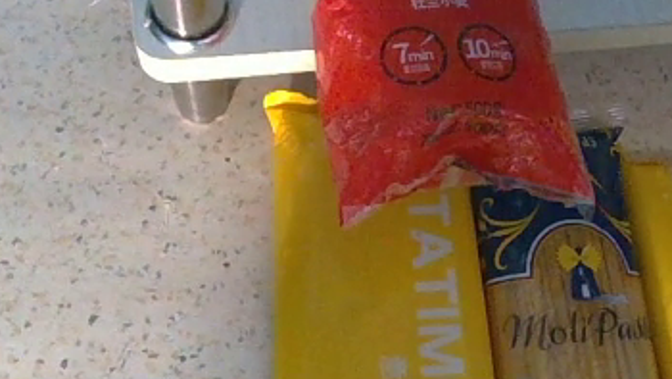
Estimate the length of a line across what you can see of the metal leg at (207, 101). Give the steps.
True span ≈ 2.2 cm
Edge pixels: (176, 104), (230, 100)
Span in the image = √((230 − 176)² + (104 − 100)²) = 54 px
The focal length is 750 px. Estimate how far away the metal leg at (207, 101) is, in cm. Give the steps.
Depth = focal length × true span / span in the image = 750 × 2.2 / 54 = 30.6 cm
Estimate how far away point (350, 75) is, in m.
0.235
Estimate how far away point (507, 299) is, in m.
0.278
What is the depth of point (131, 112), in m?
0.319
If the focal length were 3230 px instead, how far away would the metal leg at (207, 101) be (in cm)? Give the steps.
Depth = focal length × true span / span in the image = 3230 × 2.2 / 54 = 131.6 cm
